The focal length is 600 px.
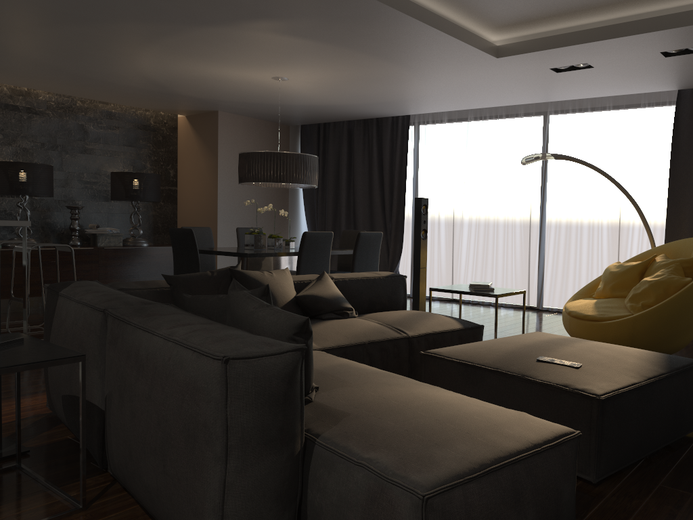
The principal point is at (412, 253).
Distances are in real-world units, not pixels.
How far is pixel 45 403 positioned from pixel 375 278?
2.17m

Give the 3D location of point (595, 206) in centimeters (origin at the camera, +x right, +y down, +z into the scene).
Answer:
(220, -56, 710)

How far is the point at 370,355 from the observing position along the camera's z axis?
3323mm

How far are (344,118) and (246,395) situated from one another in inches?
279

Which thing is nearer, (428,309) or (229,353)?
(229,353)

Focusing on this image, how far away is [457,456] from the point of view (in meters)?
1.67

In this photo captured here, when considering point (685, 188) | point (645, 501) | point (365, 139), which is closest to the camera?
point (645, 501)

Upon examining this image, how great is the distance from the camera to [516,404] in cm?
264

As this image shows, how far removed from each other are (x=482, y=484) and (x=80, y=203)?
747cm

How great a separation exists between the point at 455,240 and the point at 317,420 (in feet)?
20.6

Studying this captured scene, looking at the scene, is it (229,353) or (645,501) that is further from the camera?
(645,501)

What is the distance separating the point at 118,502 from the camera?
2192mm

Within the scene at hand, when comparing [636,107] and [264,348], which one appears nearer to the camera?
[264,348]

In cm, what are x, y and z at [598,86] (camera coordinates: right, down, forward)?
(191, -171, 607)

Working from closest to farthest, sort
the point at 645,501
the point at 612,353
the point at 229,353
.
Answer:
1. the point at 229,353
2. the point at 645,501
3. the point at 612,353

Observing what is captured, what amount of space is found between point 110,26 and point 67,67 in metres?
1.67

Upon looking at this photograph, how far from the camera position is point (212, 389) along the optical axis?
1.64m

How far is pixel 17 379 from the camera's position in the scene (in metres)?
2.45

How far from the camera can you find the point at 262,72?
19.2 feet

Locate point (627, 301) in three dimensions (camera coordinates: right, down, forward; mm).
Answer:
(1683, 372, 4660)

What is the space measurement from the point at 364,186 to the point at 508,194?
221 cm

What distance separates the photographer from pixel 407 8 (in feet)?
13.6

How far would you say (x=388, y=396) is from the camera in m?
2.15
